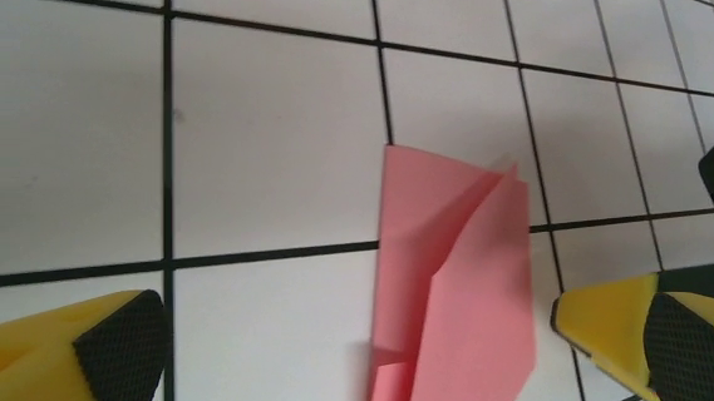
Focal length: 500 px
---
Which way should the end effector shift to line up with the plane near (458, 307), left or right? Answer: right
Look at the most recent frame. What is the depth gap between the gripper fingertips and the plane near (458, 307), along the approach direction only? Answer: roughly 105 millimetres
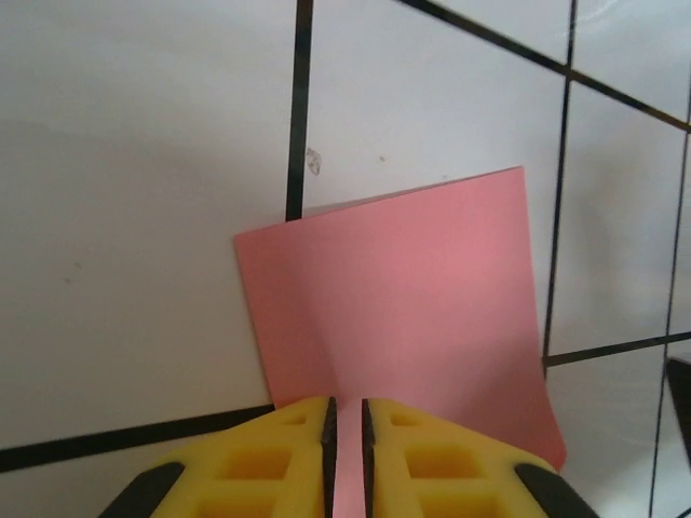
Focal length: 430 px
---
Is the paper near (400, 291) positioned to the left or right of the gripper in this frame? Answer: right
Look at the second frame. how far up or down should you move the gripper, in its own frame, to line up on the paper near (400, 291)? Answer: 16 millimetres up
